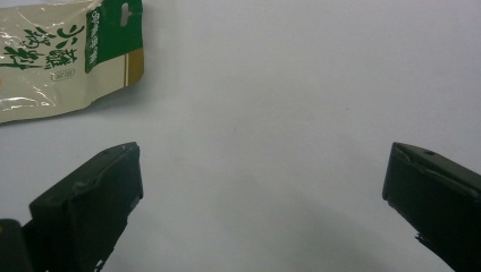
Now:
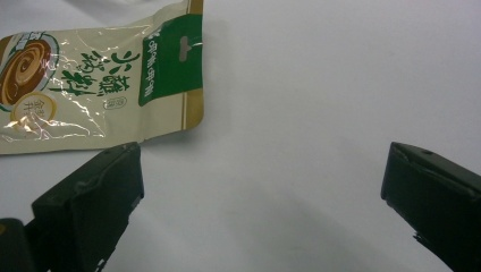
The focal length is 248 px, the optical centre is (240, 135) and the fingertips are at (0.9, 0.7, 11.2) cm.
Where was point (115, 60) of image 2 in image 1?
[61, 35]
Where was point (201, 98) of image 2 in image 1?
[141, 56]
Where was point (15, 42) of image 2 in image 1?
out of view
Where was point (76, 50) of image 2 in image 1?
[18, 26]
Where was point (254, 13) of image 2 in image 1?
out of view
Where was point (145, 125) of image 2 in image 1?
[91, 89]
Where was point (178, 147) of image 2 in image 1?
[126, 108]
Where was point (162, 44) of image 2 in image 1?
[104, 13]
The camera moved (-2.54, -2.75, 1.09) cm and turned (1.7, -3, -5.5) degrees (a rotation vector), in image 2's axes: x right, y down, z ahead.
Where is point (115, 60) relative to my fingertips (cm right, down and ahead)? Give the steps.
In image 1: (61, 35)
Lens distortion: small
Without the rotation = (61, 35) rotated by (-1.7, 3, 5.5) degrees = (91, 31)
Disparity in y = 31 - 60 = -29 px
Pixels from centre = 31 - 135 = -104 px
Depth = (focal length * move down - pixels from centre * move ahead) / disparity = (248 * (-2.75) - (-104) * 1.09) / (-29) = (-682 - (-113.36)) / (-29) = -568.64 / (-29) = 19.6 cm
Right of the camera = (x - centre x) * depth / focal length = (115 - 240) * 19.6 / 248 = -9.9 cm
Down from the camera = (y - centre y) * depth / focal length = (60 - 135) * 19.6 / 248 = -5.9 cm
Offset = (right, down, depth) - fingertips = (-9.9, -5.9, 19.6) - (0.9, 0.7, 11.2) = (-10.8, -6.6, 8.4) cm
Between the fingers? no
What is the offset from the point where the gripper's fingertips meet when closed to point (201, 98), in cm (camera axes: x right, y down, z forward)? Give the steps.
In image 1: (141, 56)
Lens distortion: small
Without the rotation = (141, 56) rotated by (-1.7, 3, 5.5) degrees = (164, 57)
Disparity in y = 57 - 98 = -41 px
Pixels from centre = 57 - 135 = -78 px
Depth = (focal length * move down - pixels from centre * move ahead) / disparity = (248 * (-2.75) - (-78) * 1.09) / (-41) = (-682 - (-85.02)) / (-41) = -596.98 / (-41) = 14.6 cm
Right of the camera = (x - centre x) * depth / focal length = (201 - 240) * 14.6 / 248 = -2.3 cm
Down from the camera = (y - centre y) * depth / focal length = (98 - 135) * 14.6 / 248 = -2.2 cm
Offset = (right, down, depth) - fingertips = (-2.3, -2.2, 14.6) - (0.9, 0.7, 11.2) = (-3.2, -2.9, 3.4) cm
Between the fingers? no
